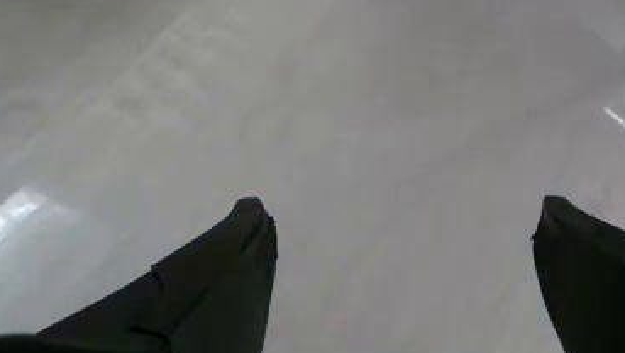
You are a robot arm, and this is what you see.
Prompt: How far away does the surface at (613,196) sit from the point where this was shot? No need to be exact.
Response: 11 in.

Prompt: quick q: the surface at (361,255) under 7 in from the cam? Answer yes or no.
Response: No.

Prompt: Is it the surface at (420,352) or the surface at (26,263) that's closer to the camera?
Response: The surface at (26,263).

